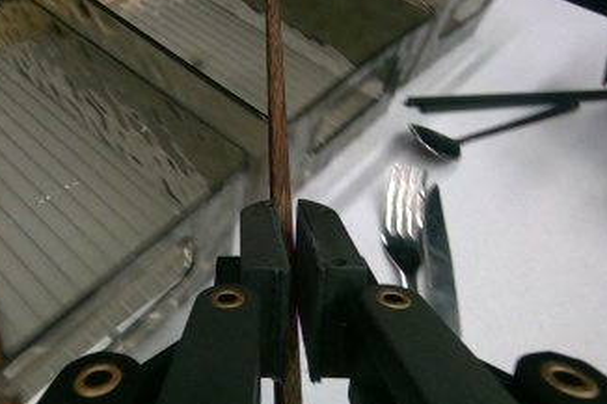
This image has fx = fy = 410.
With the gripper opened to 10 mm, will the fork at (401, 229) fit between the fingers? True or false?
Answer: false
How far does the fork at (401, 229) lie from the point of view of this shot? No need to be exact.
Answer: 23 cm
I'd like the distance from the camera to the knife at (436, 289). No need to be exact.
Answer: 21 cm
